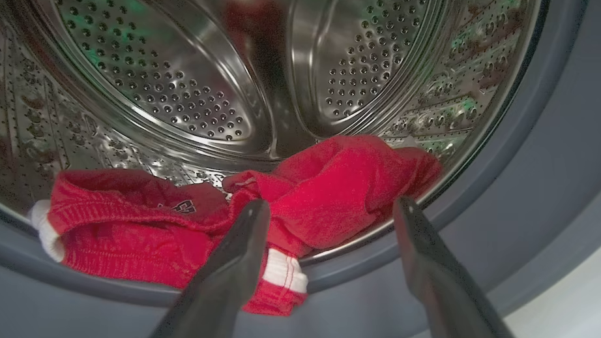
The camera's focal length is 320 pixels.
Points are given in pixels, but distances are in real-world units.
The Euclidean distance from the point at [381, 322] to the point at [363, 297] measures 17 mm.
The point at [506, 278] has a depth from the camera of 116 mm.
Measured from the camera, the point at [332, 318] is 180 mm away.
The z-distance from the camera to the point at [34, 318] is 170 mm.
